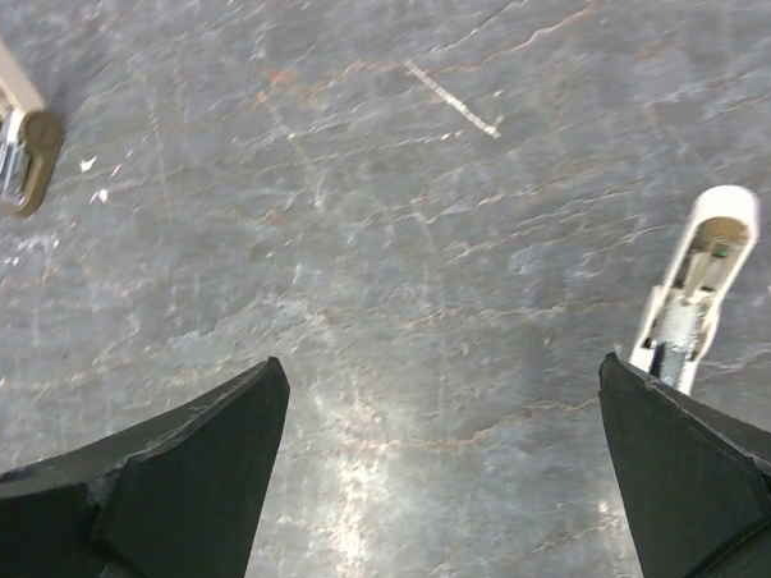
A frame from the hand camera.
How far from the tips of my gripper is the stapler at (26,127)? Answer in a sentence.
The fingertips are 32.5 centimeters from the stapler at (26,127).
